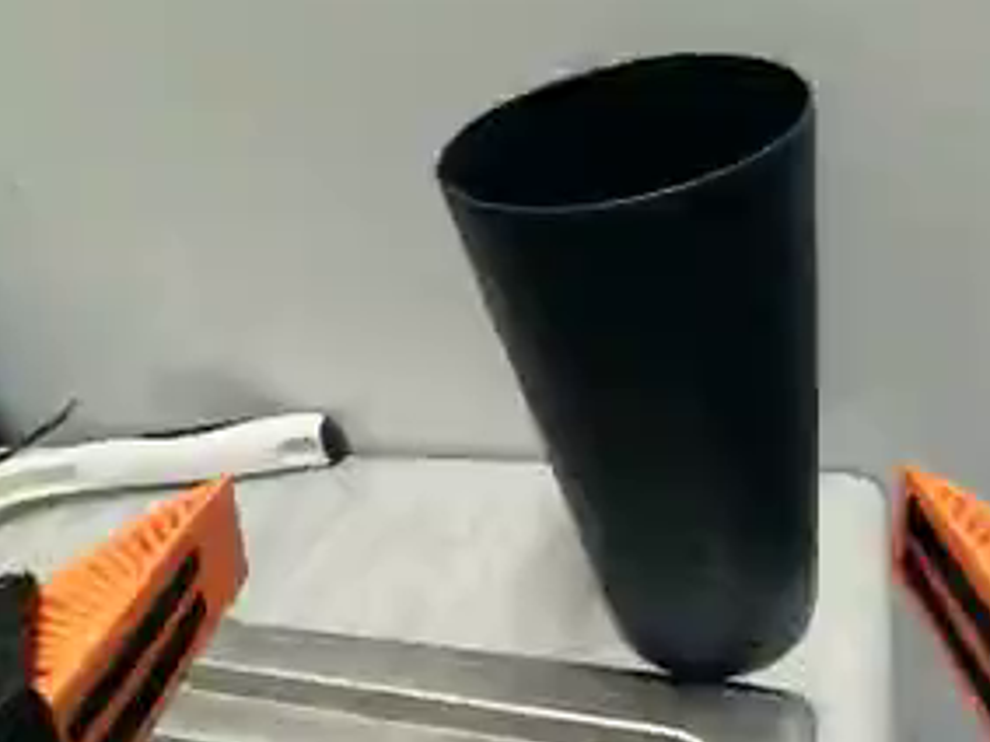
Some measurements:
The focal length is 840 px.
What is the length of the black cup at its widest or tallest, whichever is longer in millimeters? A rough figure will do. Digits only.
170
distance camera the black cup
(Unit: millimeters) A rough figure will do. Digits only.
158
The black cup width in millimeters? A rough figure will do. Digits only.
71
